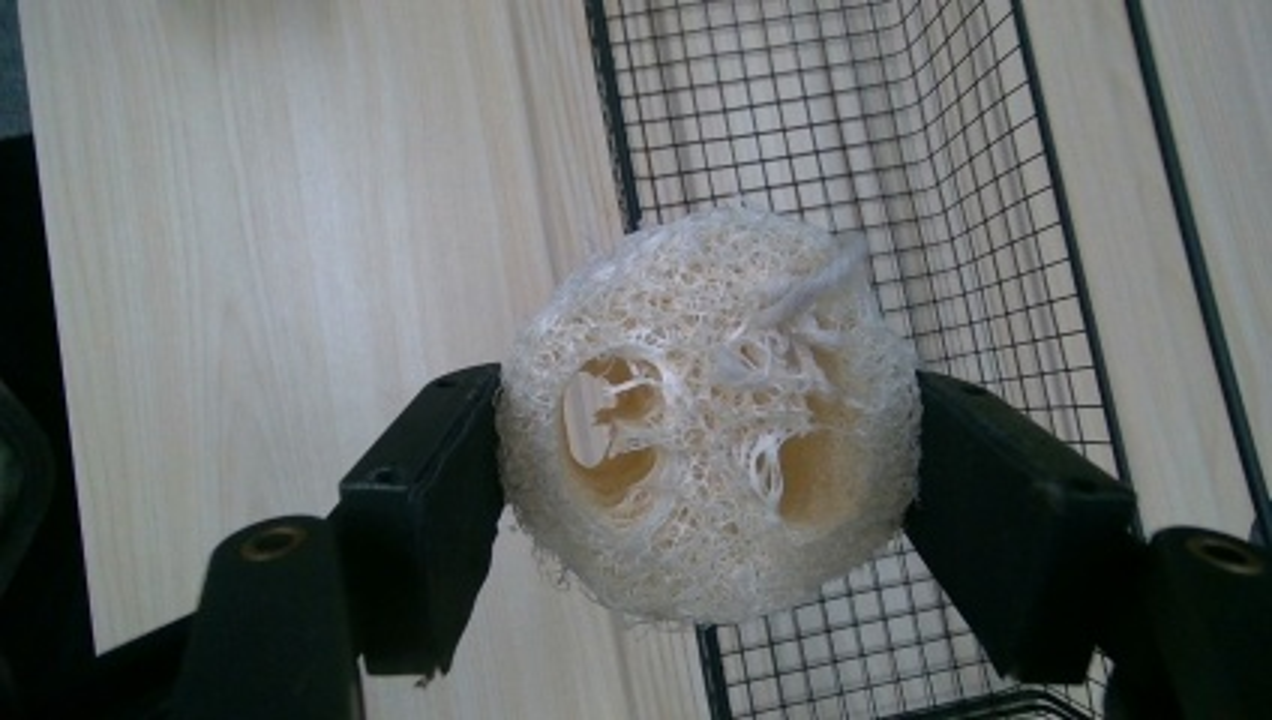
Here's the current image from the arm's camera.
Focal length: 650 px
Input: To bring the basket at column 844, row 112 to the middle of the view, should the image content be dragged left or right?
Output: Left
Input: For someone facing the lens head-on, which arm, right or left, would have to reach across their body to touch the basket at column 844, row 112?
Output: Right
